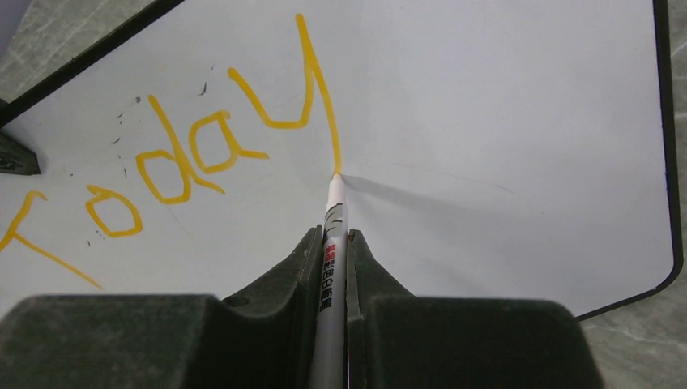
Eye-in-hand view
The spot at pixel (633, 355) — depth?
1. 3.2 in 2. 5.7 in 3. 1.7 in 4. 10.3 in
4
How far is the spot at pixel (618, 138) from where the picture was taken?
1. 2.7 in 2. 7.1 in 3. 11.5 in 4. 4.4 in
2
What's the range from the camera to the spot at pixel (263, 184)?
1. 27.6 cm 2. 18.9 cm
2
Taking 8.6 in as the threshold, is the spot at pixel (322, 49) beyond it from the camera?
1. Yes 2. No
2
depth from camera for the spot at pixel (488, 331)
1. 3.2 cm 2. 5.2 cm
1
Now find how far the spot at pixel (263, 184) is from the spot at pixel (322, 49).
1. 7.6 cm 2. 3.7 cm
1
